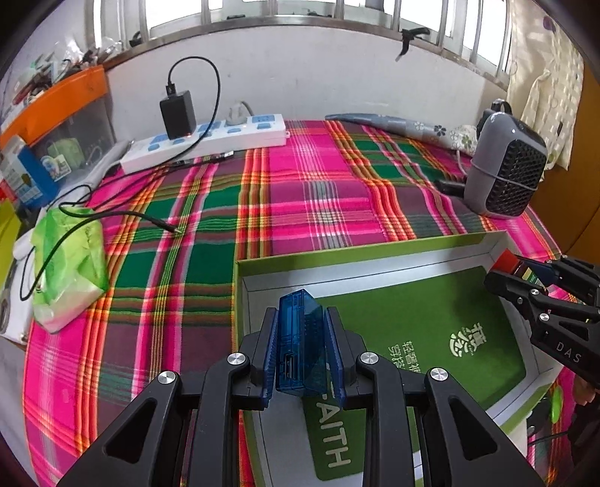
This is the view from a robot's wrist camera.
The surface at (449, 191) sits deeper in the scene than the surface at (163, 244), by six centimetres.
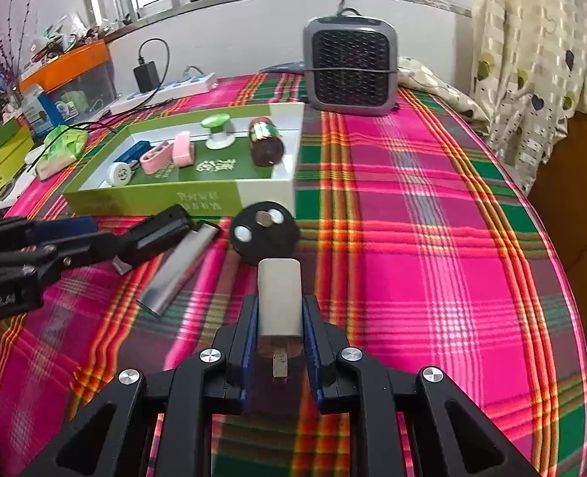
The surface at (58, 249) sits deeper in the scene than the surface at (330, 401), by four centimetres.
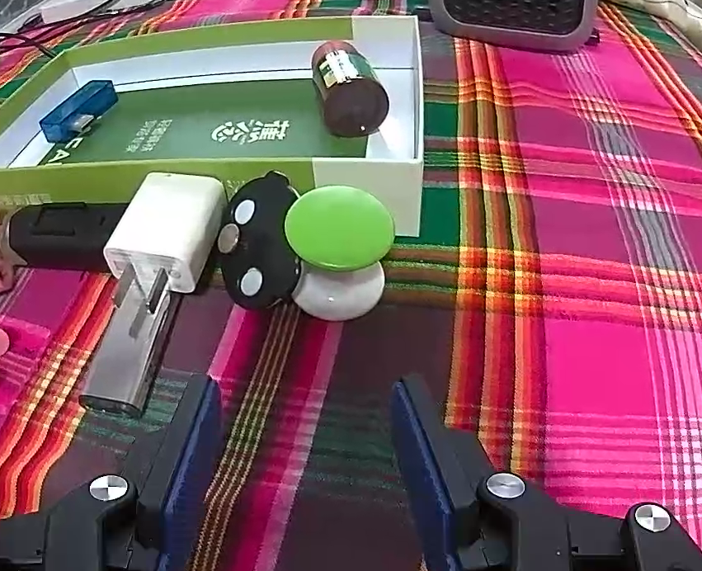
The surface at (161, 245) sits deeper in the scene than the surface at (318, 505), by three centimetres.
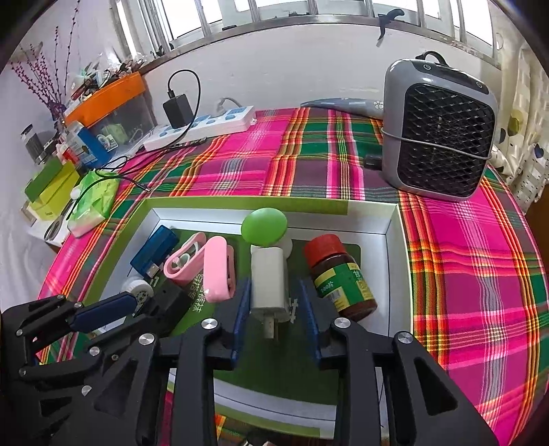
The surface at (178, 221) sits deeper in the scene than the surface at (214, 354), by fourteen centimetres.
